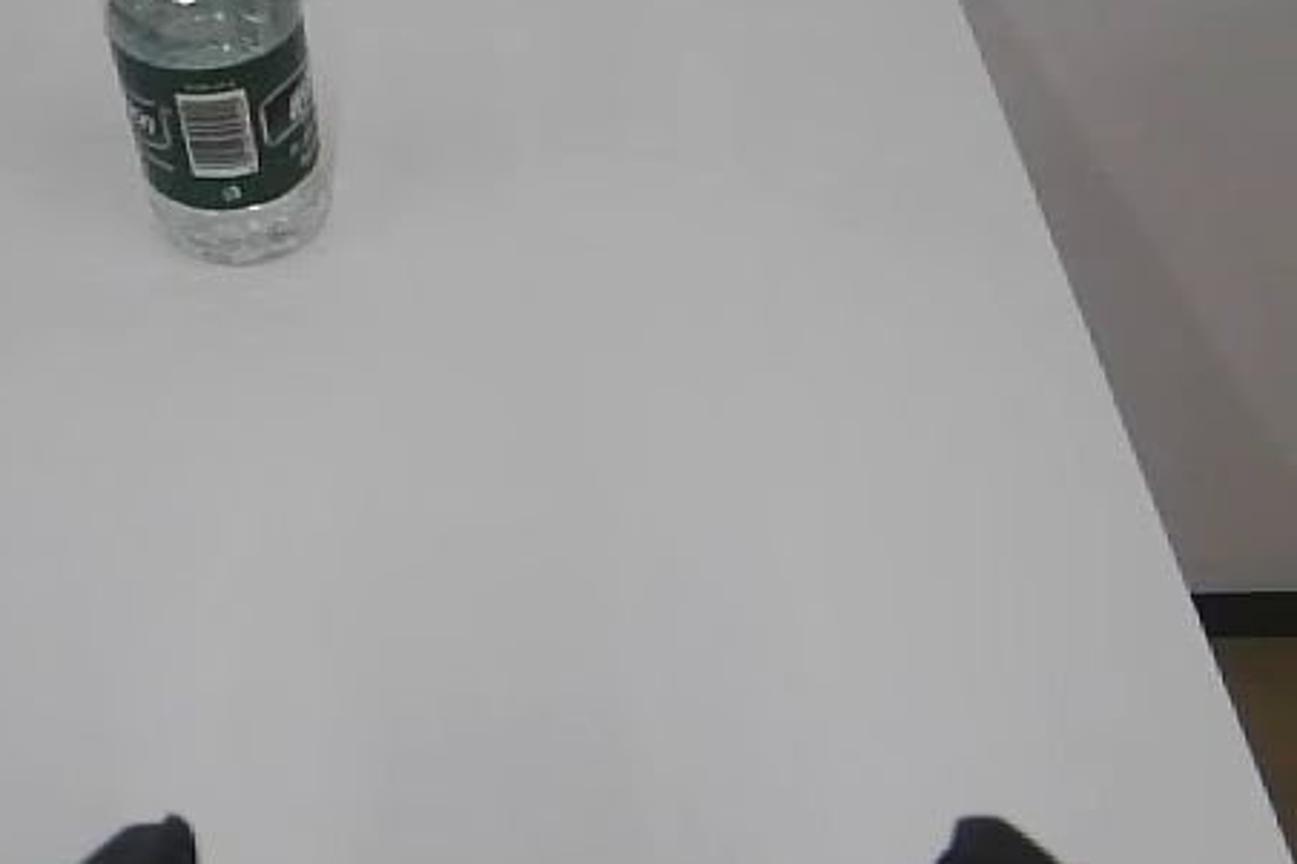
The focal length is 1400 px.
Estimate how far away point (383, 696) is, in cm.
38.6
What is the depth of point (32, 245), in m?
0.487
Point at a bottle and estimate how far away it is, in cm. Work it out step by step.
Pixel: (208, 30)
Opposite edges: (127, 108), (307, 77)
Span in the image = √((307 − 127)² + (108 − 77)²) = 183 px
Actual span ≈ 5.6 cm
Depth = focal length × actual span / span in the image = 1400 × 5.6 / 183 = 42.8 cm
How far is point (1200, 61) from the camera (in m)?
0.778
